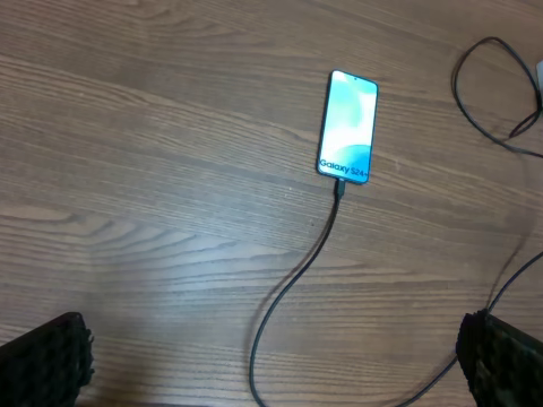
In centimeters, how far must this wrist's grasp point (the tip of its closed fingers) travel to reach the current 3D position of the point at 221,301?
34.2

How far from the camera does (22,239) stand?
0.38 m

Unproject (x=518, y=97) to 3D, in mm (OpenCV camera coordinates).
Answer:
(427, -183, 635)

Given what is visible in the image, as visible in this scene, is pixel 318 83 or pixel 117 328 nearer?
pixel 117 328

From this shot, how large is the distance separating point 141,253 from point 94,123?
16.0 cm

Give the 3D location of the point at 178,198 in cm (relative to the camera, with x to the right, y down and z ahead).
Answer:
(-11.0, -0.6, 43.0)

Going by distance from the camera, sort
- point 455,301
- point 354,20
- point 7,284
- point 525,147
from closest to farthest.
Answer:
point 7,284, point 455,301, point 354,20, point 525,147

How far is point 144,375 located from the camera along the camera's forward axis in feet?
1.27

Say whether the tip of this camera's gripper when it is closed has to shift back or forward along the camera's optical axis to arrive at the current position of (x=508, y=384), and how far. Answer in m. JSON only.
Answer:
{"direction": "back", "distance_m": 0.017}

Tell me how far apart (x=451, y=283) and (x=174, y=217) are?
1.286 feet

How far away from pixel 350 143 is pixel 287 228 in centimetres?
15.0

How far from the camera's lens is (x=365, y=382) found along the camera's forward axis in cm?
45.5

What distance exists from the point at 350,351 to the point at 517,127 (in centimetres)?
47.3

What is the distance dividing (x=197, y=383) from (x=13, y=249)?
24.0 centimetres

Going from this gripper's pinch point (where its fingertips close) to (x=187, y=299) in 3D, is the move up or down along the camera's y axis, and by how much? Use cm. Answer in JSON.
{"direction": "down", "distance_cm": 7.4}

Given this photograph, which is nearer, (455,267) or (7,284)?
(7,284)

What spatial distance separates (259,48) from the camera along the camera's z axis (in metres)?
0.50

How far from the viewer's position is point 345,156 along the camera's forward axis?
49.9cm

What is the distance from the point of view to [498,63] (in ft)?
2.09

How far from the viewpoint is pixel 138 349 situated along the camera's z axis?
39.0 cm

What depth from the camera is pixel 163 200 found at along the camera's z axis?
425mm

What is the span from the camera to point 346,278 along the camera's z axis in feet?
1.56

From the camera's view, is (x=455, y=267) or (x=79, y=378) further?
(x=455, y=267)

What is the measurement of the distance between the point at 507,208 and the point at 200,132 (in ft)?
1.59

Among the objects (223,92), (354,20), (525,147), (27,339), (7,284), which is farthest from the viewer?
(525,147)

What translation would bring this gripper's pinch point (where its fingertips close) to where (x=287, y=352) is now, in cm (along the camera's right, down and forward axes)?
(2.1, 14.2, 33.9)

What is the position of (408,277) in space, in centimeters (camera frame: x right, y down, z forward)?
(18.7, 10.1, 50.1)
